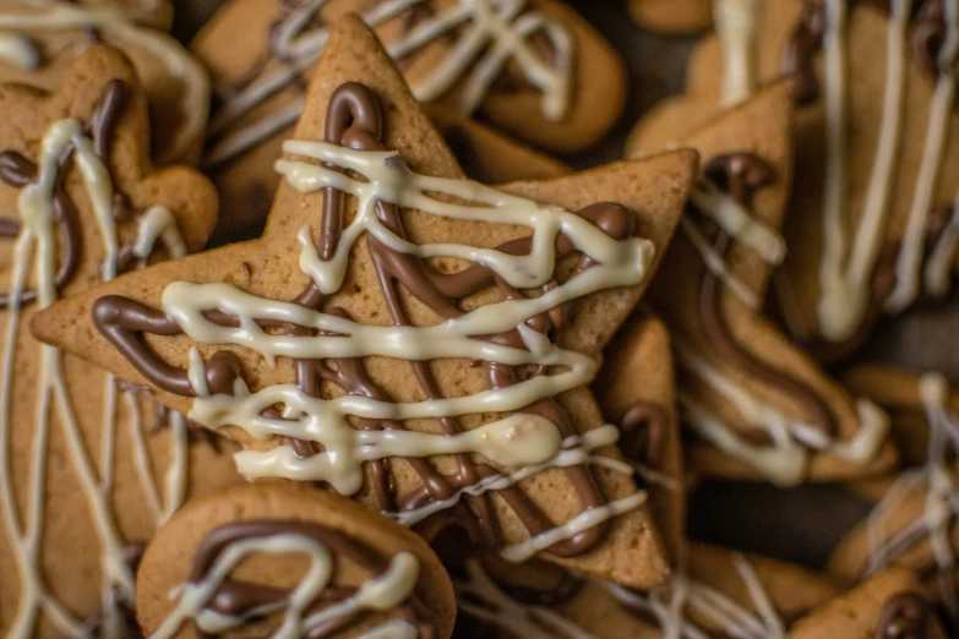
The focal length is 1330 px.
Is the white chocolate drizzle near (412, 340)'s width bigger than 10 cm? True or false? false
Give the depth of the cookie near (410, 331) relative to the camera. [centimetres] Digits only. 15.8
